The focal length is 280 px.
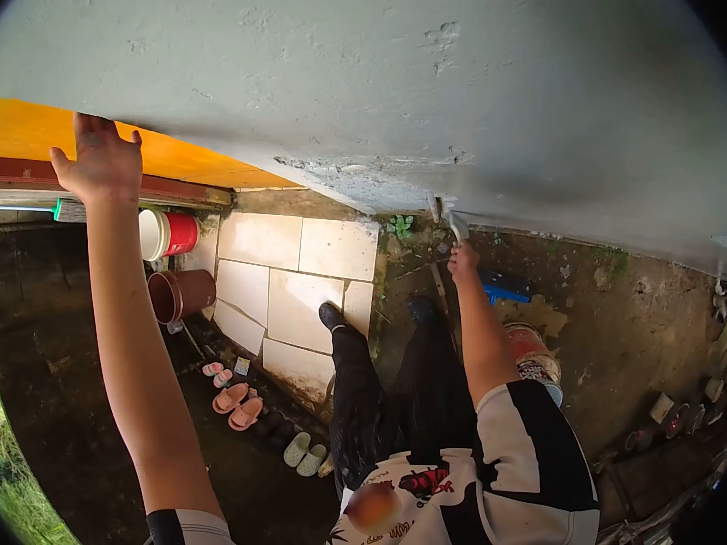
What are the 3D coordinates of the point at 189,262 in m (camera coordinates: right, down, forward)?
(-1.228, -0.063, 1.700)

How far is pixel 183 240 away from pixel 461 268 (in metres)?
1.634

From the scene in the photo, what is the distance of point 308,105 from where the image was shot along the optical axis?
19.8cm

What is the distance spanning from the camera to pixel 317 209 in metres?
1.431

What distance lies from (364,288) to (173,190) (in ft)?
3.519

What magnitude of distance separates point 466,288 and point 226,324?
5.320 ft

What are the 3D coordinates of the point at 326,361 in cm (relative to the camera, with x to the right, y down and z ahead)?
(-21.1, 52.1, 157.1)

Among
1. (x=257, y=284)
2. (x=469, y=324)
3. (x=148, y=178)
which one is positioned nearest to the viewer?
(x=469, y=324)

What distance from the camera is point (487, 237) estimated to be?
1.265 meters

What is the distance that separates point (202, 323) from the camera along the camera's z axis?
5.484ft

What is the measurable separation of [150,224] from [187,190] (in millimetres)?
392

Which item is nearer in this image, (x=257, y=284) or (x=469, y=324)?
(x=469, y=324)

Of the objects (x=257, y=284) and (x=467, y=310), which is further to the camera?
(x=257, y=284)

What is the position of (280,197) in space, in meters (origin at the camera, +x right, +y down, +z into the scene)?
(-0.454, -0.414, 1.459)

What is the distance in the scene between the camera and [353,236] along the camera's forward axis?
139.8 cm

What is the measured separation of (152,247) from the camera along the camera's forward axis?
4.127ft

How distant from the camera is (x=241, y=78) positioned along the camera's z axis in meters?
0.142

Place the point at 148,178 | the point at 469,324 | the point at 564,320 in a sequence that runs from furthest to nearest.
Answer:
the point at 564,320
the point at 148,178
the point at 469,324

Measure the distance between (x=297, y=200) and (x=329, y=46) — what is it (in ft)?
4.581

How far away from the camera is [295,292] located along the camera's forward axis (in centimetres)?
151.7

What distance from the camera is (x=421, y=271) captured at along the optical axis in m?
1.340

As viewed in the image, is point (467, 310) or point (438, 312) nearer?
point (467, 310)

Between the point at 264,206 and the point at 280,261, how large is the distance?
341 millimetres
